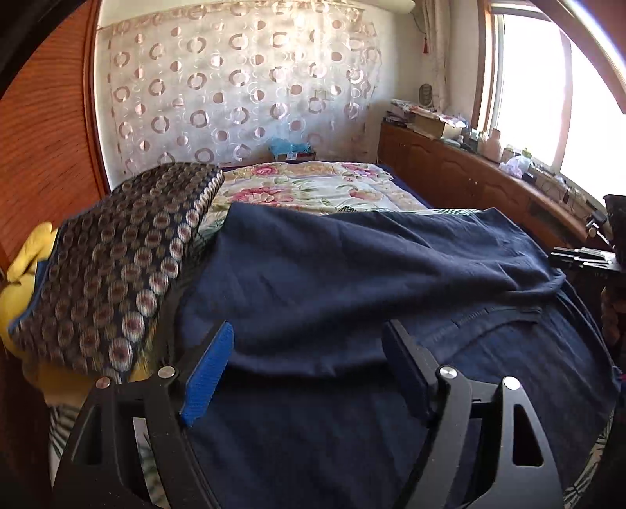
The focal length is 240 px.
Prompt: Find the depth of the point at pixel (129, 251). (Unit: centimetres) Return JSON.
Response: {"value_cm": 14.2}

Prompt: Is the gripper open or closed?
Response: It's open.

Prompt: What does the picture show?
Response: A bedroom seen from a gripper's camera, with a navy cloth spread on a bed, a circle-patterned pillow to the left, and a wooden cabinet by a bright window.

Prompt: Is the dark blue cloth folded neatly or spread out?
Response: It is spread out over the bed, with some wrinkles.

Prompt: Give me the direct distance from the point at pixel (129, 251) to the navy blue garment at pixel (352, 282). (Unit: centimetres) Return JSON.
Response: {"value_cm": 18.2}

Prompt: Depth check: is the spot at (220, 248) in front of the spot at (394, 165) from the camera's point of view? Return JSON.
Response: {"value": true}

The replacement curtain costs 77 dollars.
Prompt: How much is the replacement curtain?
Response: 77 dollars

